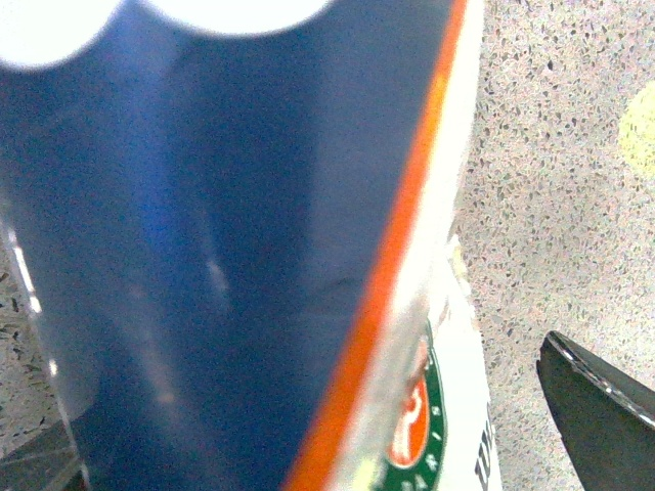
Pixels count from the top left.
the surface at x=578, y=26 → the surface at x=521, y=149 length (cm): 5
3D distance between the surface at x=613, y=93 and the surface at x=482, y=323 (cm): 10
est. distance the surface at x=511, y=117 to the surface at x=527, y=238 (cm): 5
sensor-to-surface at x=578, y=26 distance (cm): 14
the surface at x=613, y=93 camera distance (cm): 16
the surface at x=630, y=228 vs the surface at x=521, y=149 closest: surface at x=521, y=149
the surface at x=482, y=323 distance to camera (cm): 15
